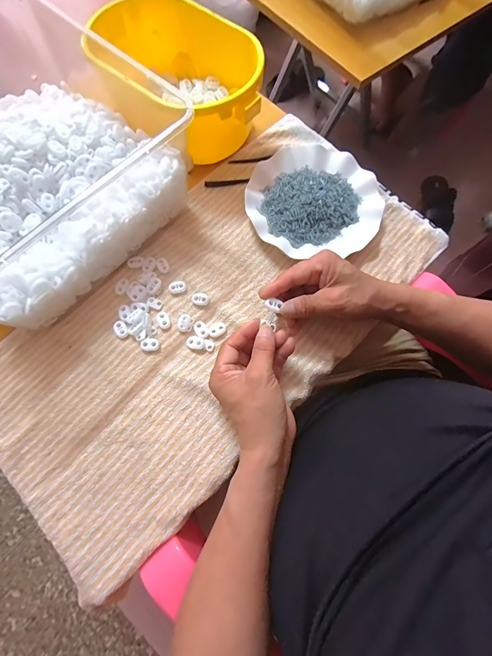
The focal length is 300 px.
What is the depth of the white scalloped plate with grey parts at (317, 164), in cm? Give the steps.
Opposite edges: (244, 201), (385, 202)
Actual span ≈ 19.6 cm
Span in pixels = √((385 − 244)² + (202 − 201)²) = 141 px
Distance from the camera = focal length × actual span / span in pixels = 300 × 19.6 / 141 = 41.7 cm
